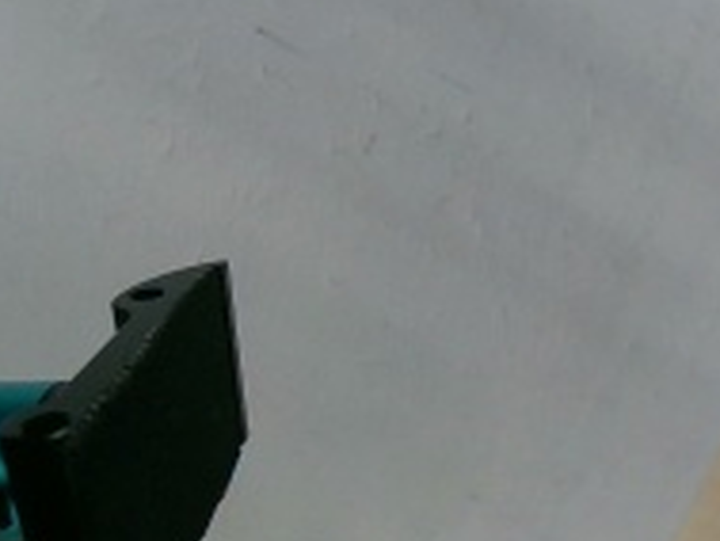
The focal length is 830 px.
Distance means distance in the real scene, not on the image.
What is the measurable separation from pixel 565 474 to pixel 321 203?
113 mm

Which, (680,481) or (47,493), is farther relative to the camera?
(680,481)

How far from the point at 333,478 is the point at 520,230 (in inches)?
3.73

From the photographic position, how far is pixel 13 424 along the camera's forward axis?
7.0 cm

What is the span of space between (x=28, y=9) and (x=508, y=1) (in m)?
0.137

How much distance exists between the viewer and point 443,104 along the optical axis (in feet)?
0.816

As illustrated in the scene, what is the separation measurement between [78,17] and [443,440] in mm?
162

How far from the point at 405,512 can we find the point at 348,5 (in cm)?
15.3

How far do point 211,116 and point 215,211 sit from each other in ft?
0.090

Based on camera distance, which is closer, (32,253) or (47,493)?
(47,493)

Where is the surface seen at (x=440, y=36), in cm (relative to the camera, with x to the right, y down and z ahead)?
(2.4, -6.9, 24.8)

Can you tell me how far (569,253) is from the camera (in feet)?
0.820

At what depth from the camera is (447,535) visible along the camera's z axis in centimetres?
25.4

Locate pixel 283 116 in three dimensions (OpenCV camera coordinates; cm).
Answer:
(-2.1, -4.5, 25.0)

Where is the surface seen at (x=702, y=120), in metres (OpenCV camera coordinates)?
(0.106, -0.047, 0.248)

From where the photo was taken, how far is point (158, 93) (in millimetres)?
250

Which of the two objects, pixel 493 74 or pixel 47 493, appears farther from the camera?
pixel 493 74

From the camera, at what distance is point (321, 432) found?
253mm

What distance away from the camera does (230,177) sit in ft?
0.822

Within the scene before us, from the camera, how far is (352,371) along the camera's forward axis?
0.252 metres

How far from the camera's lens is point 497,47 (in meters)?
0.248
